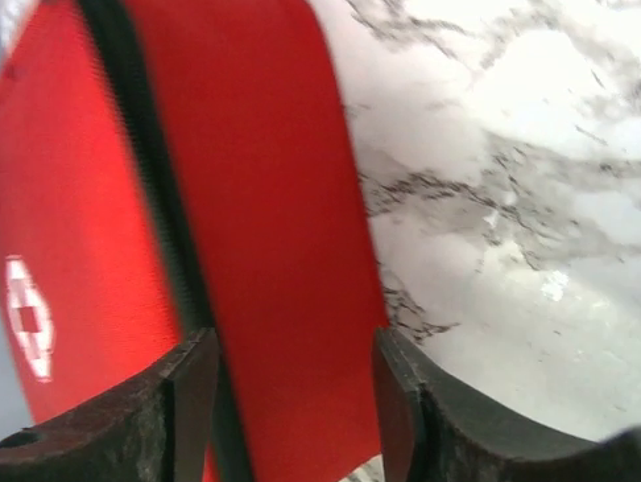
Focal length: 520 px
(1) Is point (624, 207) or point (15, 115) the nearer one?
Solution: point (624, 207)
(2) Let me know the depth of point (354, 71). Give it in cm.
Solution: 21
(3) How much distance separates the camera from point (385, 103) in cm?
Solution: 20
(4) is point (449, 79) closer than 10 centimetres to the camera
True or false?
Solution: false
